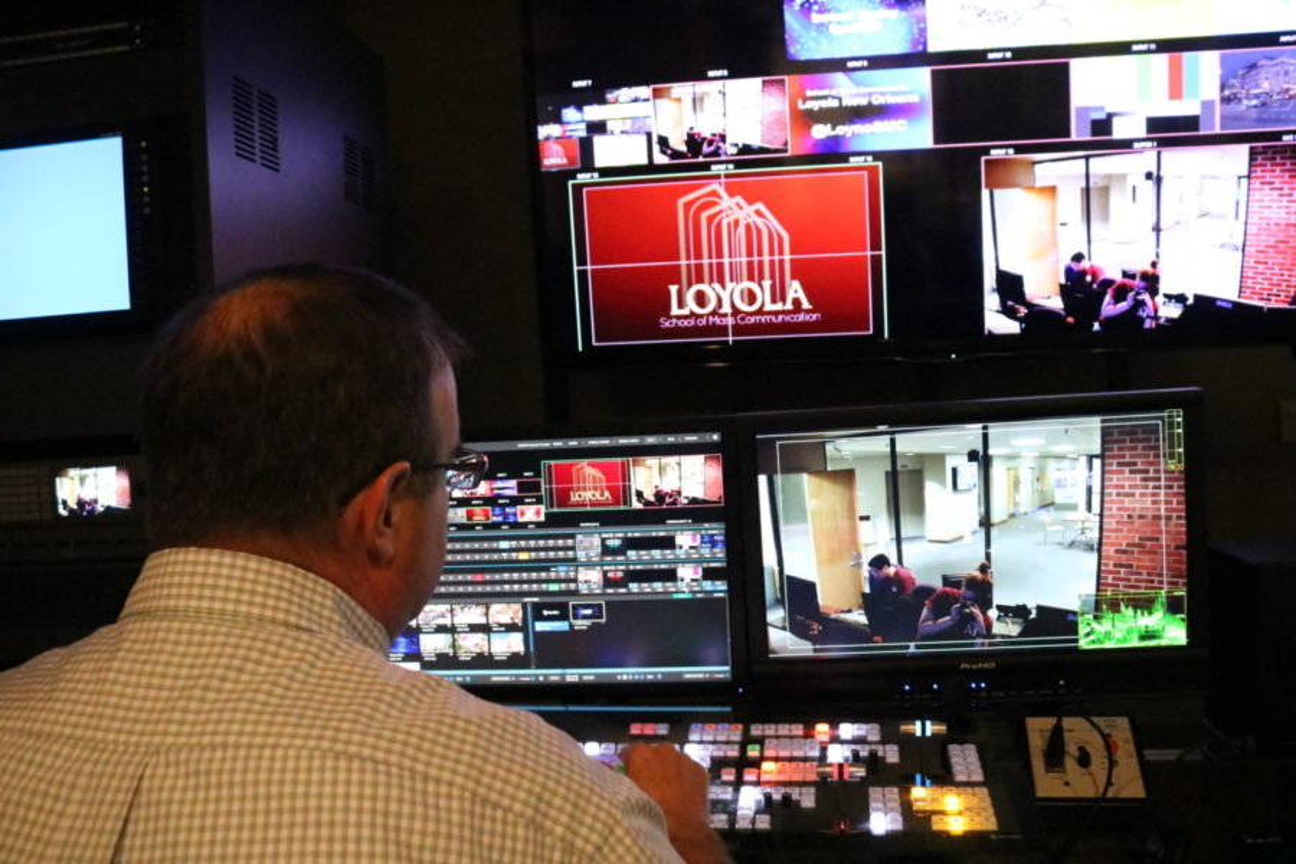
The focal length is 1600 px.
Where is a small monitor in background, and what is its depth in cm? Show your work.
Location: (92, 490)
Edge pixels: (54, 493), (130, 487)
Size in the image = sqrt((130 - 54)^2 + (493 - 487)^2) = 76 px
Physical size: about 8.3 cm
Depth = focal length * physical size / size in the image = 1600 * 8.3 / 76 = 174.7 cm
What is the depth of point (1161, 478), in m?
1.812
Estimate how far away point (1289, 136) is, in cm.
191.4
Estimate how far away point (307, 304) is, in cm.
123.5
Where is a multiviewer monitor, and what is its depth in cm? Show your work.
Location: (978, 542)
Edge pixels: (749, 555), (1198, 529)
Size in the image = sqrt((1198 - 749)^2 + (555 - 529)^2) = 450 px
Physical size: about 51.7 cm
Depth = focal length * physical size / size in the image = 1600 * 51.7 / 450 = 183.8 cm
